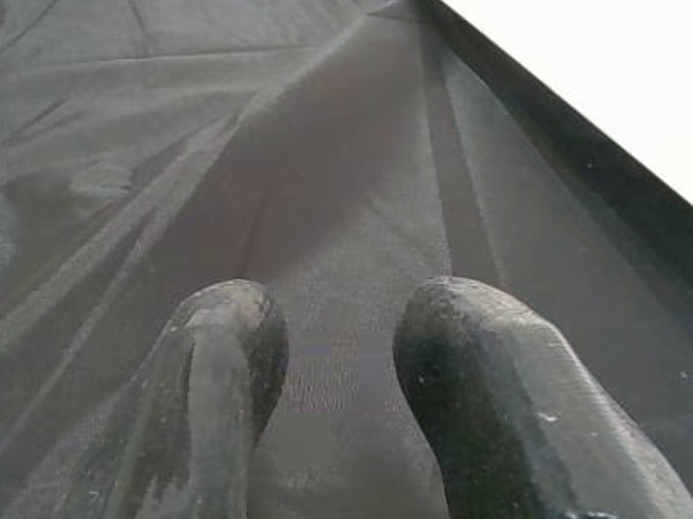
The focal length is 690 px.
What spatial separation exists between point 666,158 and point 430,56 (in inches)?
5.07

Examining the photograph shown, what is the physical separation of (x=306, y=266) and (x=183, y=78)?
12.9 cm

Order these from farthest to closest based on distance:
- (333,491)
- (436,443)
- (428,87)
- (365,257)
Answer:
(428,87) → (365,257) → (333,491) → (436,443)

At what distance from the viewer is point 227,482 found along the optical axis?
6.0 centimetres

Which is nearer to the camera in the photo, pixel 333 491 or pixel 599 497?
pixel 599 497

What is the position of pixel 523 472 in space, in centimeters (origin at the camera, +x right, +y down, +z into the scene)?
(1.6, 1.9, 6.4)

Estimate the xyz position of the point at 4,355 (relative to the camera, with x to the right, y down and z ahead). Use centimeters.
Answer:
(-8.6, 2.4, 16.5)

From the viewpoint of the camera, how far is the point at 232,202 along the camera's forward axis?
0.219m

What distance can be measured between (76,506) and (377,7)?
34.4 cm

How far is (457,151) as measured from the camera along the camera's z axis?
0.267 m

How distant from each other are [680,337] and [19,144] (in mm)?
228

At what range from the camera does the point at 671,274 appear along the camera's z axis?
23.3 cm

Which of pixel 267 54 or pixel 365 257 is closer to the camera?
pixel 365 257

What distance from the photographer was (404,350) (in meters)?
0.100

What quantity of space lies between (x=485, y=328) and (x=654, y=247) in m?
0.188

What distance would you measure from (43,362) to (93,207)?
0.215ft

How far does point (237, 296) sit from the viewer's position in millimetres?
87

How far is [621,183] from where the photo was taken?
26.6 cm

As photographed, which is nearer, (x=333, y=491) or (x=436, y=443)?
(x=436, y=443)

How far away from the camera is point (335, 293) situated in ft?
0.647

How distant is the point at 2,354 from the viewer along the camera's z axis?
0.544ft

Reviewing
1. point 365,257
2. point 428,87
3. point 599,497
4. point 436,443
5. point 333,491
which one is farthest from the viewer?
point 428,87

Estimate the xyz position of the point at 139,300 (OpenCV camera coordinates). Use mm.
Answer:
(-57, 11, 185)
